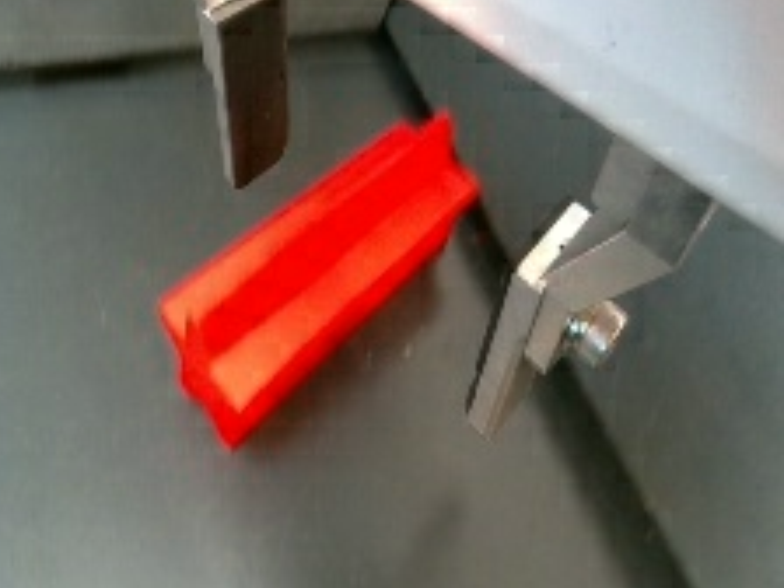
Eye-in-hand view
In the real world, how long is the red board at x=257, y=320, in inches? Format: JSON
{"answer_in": 4.1}
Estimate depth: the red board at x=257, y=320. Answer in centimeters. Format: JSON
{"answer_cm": 14.4}
